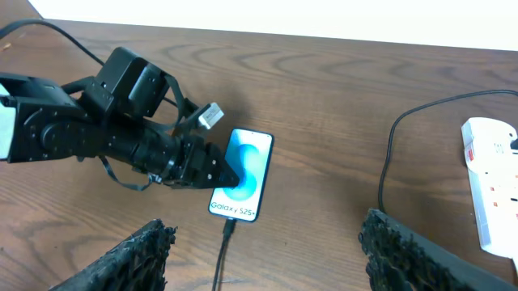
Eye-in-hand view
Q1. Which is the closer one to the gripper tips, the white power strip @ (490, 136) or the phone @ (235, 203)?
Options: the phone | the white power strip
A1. the phone

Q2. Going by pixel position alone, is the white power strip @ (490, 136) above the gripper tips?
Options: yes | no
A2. yes

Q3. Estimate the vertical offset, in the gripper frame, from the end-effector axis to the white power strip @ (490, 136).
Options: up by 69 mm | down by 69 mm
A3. down by 69 mm

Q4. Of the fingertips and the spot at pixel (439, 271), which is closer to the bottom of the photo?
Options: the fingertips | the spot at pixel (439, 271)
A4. the spot at pixel (439, 271)

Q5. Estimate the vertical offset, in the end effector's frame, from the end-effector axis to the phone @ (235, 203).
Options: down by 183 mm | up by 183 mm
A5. down by 183 mm

